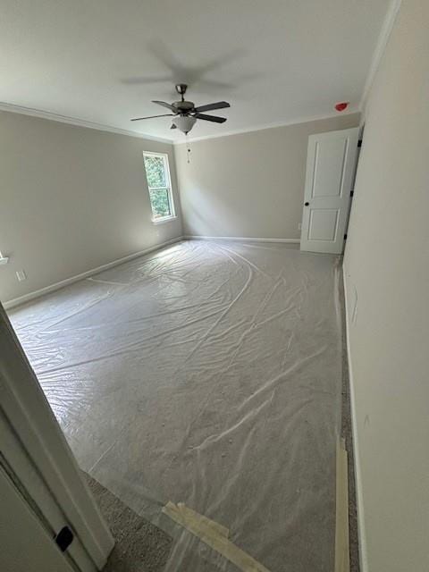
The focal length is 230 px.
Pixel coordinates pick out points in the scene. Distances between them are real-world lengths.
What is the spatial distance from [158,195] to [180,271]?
250 cm

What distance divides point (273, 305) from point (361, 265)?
1018 millimetres

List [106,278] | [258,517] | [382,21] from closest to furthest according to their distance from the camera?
[258,517], [382,21], [106,278]

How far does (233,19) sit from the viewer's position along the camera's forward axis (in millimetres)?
1577

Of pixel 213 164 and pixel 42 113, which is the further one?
pixel 213 164

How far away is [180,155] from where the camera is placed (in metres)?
5.46

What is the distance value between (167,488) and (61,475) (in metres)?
0.63

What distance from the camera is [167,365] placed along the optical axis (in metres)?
1.86

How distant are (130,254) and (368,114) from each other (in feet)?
13.9

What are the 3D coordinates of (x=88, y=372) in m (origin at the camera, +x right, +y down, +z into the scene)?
(-1.01, 0.69, 1.84)

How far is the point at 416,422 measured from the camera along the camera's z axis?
59cm

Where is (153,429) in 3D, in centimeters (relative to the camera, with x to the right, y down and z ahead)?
(-36, 85, 136)

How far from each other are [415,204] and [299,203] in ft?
13.9

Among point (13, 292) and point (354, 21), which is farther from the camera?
point (13, 292)

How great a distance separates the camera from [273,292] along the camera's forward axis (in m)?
2.88

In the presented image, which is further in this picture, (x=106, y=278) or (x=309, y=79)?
(x=106, y=278)

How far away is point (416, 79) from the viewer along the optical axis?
0.96 m

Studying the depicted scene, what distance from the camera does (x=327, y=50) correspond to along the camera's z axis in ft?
6.64

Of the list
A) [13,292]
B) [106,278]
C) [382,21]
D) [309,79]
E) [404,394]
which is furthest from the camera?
[106,278]

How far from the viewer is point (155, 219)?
17.1 feet

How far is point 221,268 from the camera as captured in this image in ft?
12.5

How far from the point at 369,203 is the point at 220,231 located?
4.03 metres

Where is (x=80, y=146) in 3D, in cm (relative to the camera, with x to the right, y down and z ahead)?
(-205, -214, 353)
